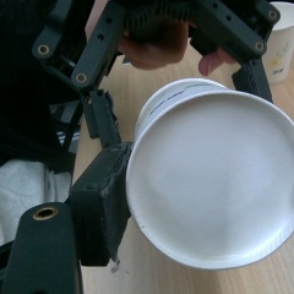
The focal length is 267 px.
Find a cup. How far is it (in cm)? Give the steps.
Location: (219, 180)
Edge pixels: (188, 264), (245, 93)
Size in the image = √((245 − 188)² + (264 − 93)²) = 180 px
Real size ≈ 5.5 cm
Depth = focal length × real size ÷ size in the image = 267 × 5.5 ÷ 180 = 8.2 cm
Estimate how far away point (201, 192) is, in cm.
8.3
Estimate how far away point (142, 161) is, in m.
0.080
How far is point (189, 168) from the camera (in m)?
0.081
